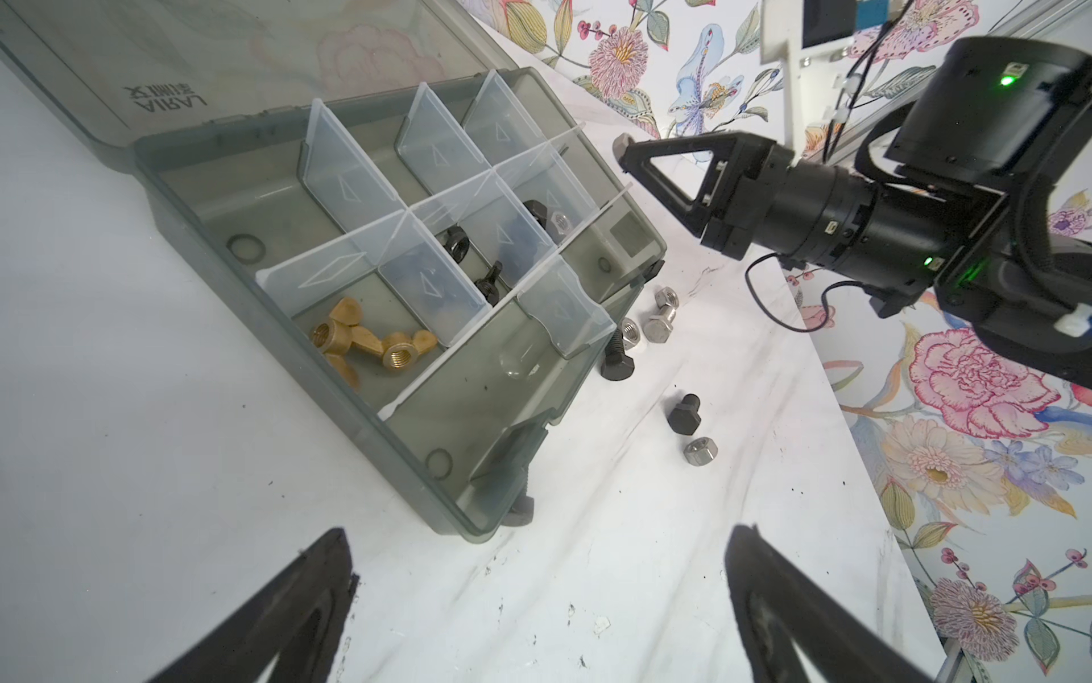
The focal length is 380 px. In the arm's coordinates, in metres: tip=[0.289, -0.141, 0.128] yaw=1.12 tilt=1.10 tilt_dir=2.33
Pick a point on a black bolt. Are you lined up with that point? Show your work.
Black bolt: pixel (684, 418)
Going straight down, the gripper lands at: (388, 561)
Gap right in the picture ≈ 0.229 m
Gap up in the picture ≈ 0.102 m
Picture right, in the arm's axes = (cos(yaw), sin(yaw)) = (cos(1.12), sin(1.12)) = (0.436, 0.900)
Picture up, in the arm's axes = (-sin(yaw), cos(yaw)) = (-0.900, 0.436)
Move = gap right × picture right + gap up × picture up = 0.229 × (0.436, 0.900) + 0.102 × (-0.900, 0.436) = (0.008, 0.251) m
Target = tip + move = (0.289, -0.141) + (0.008, 0.251) = (0.297, 0.110) m
Distance to move = √(0.008² + 0.251²) = 0.251 m
Lined up (within 0.02 m)? 0.251 ≥ 0.02, so no
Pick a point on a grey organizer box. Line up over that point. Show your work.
Grey organizer box: pixel (309, 202)
Going straight down, the gripper lands at: (388, 561)
Gap right in the picture ≈ -0.079 m
Gap up in the picture ≈ 0.167 m
Picture right, in the arm's axes = (cos(yaw), sin(yaw)) = (cos(1.12), sin(1.12)) = (0.436, 0.900)
Picture up, in the arm's axes = (-sin(yaw), cos(yaw)) = (-0.900, 0.436)
Move = gap right × picture right + gap up × picture up = -0.079 × (0.436, 0.900) + 0.167 × (-0.900, 0.436) = (-0.185, 0.002) m
Target = tip + move = (0.289, -0.141) + (-0.185, 0.002) = (0.104, -0.139) m
Distance to move = √((-0.185)² + 0.002²) = 0.185 m
Already lined up (within 0.02 m)? 0.185 ≥ 0.02, so no
